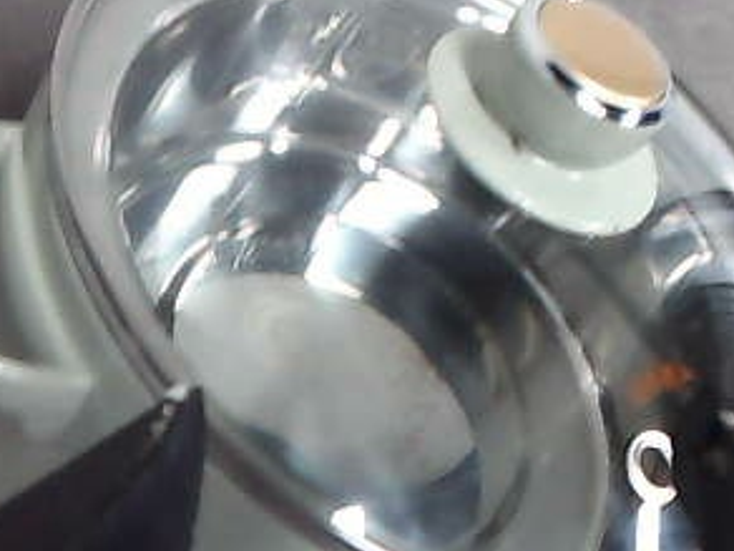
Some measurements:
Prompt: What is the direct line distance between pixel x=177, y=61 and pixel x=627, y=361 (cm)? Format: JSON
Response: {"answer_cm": 17.8}

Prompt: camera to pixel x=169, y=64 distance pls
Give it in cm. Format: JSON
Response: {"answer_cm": 32.0}

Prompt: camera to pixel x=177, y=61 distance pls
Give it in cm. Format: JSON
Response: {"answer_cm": 32.3}

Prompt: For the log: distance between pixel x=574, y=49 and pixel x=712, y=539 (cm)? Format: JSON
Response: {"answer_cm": 17.2}

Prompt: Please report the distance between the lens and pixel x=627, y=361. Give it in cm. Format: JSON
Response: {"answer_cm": 38.4}

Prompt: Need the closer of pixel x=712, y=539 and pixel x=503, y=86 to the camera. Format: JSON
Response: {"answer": "pixel x=712, y=539"}

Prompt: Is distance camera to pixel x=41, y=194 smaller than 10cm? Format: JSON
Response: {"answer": false}

